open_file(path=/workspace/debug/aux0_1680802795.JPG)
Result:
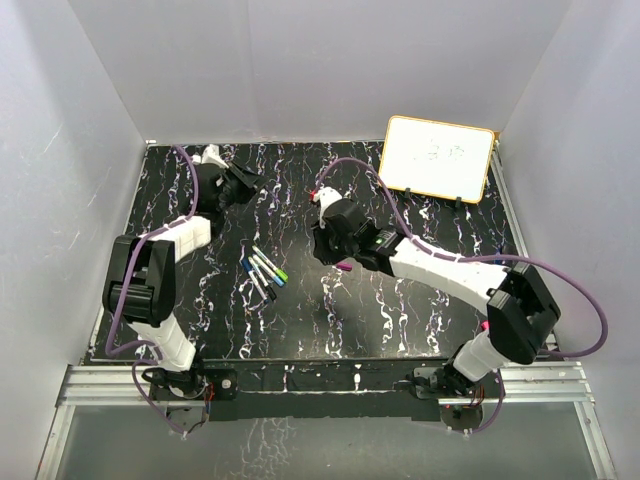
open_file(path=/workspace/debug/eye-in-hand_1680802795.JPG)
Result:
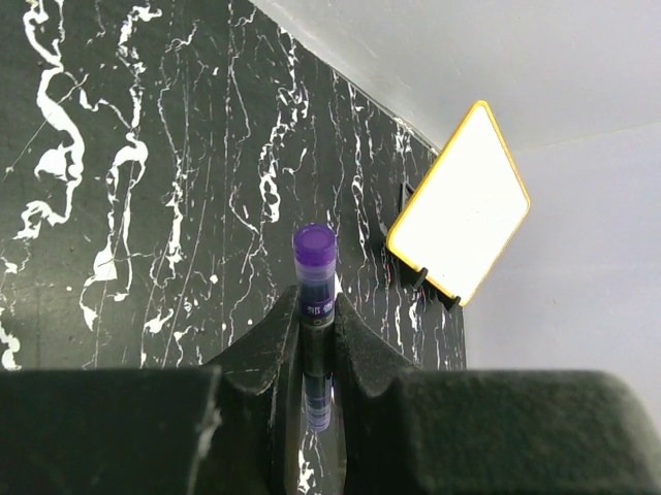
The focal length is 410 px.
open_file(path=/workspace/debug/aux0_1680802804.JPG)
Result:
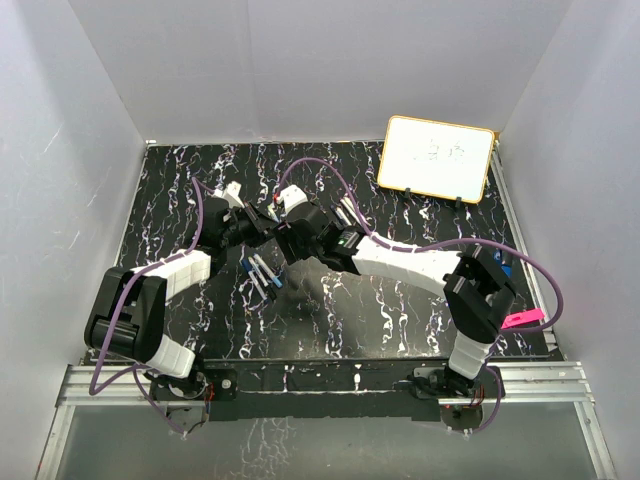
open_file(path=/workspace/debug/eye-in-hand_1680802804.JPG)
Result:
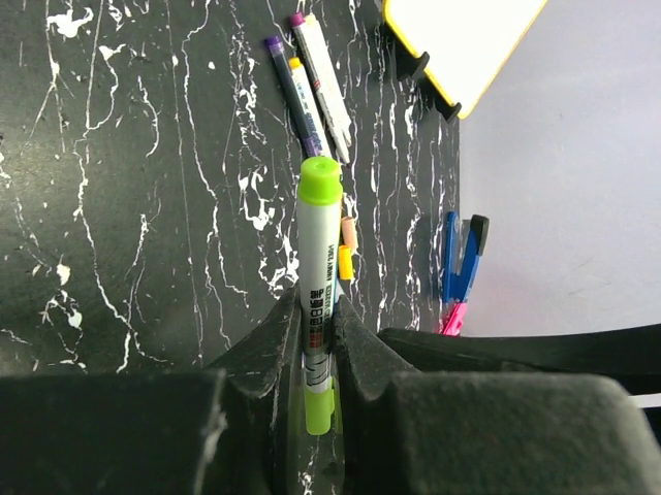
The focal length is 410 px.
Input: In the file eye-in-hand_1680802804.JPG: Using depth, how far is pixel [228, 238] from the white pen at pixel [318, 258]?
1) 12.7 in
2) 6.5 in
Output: 2
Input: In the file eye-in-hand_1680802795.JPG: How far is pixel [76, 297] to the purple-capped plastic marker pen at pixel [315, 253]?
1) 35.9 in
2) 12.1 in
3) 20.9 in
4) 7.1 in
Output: 4
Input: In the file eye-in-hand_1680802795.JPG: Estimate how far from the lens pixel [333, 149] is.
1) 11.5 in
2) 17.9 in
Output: 2
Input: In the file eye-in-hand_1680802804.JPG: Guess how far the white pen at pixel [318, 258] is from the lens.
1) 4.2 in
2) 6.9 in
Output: 1
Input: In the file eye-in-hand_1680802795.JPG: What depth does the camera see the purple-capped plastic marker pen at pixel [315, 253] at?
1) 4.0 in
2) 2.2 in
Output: 1
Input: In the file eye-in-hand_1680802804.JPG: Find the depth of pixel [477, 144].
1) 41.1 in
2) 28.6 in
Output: 2
